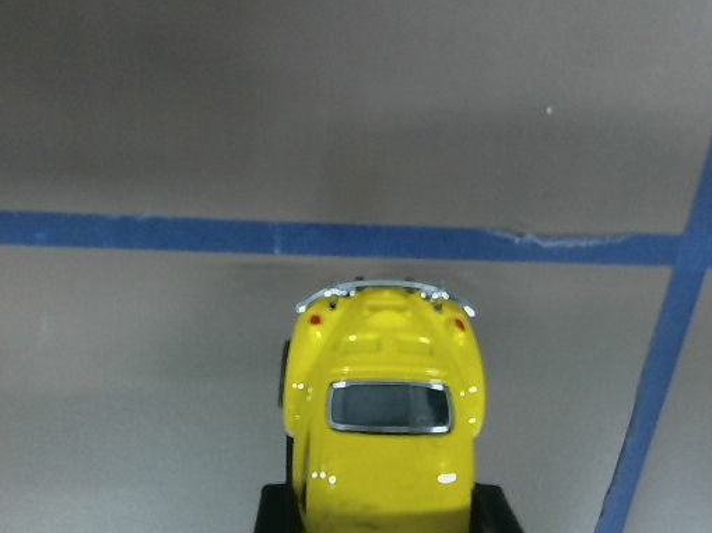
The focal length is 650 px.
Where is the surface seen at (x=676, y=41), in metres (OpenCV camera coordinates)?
(0.080, -0.056, 0.167)

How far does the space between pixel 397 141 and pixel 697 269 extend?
0.316 feet

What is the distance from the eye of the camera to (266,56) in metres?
0.16

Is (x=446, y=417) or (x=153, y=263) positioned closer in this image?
(x=446, y=417)

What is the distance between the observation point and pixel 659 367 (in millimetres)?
205

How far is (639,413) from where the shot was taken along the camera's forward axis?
0.21 m

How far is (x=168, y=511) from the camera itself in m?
0.22

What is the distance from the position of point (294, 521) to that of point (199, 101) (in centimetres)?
10.4

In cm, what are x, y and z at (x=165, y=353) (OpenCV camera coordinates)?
(-5.7, 2.6, 19.3)

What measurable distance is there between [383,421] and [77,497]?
132 millimetres

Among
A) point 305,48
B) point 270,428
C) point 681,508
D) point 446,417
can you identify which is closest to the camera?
point 446,417

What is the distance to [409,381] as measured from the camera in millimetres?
142

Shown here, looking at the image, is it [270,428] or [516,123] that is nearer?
[516,123]

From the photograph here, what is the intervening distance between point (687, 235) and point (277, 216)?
116mm

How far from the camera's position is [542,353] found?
0.659 ft

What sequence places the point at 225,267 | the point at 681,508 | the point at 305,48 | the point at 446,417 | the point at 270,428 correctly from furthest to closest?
the point at 681,508
the point at 270,428
the point at 225,267
the point at 305,48
the point at 446,417

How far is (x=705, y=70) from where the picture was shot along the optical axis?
171mm

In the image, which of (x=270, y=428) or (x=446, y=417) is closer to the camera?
(x=446, y=417)

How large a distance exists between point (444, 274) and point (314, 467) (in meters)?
0.07

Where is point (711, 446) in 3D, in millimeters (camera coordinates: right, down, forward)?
(119, 60, 219)

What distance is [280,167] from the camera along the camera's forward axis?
0.567 feet

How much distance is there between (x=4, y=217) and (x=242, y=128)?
0.229ft

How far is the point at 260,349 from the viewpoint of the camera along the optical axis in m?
0.19
